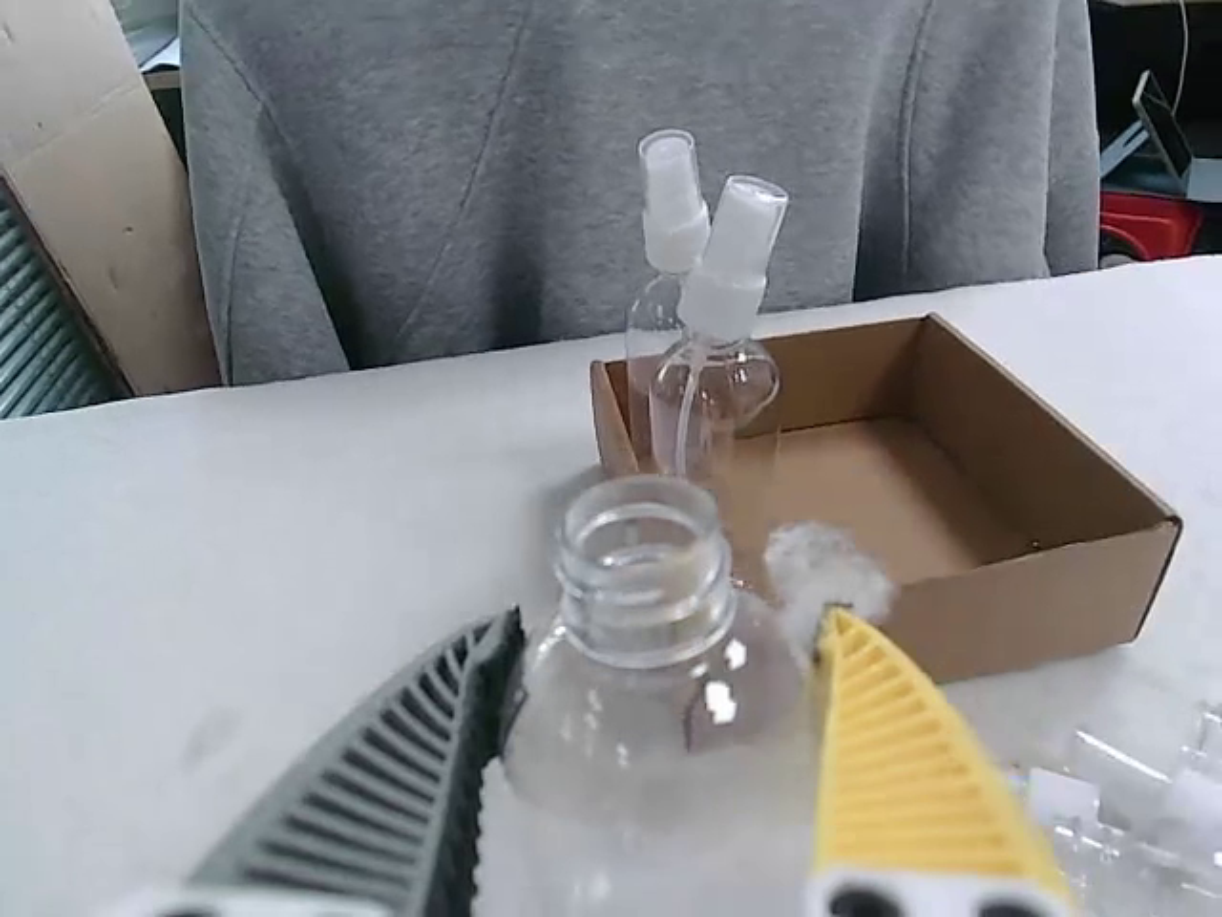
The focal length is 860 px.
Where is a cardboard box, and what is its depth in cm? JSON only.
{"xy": [905, 411], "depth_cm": 39.2}
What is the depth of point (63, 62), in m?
0.95
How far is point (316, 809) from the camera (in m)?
0.09
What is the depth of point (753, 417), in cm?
26.4
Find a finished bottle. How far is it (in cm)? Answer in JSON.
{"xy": [715, 390], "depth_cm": 25.9}
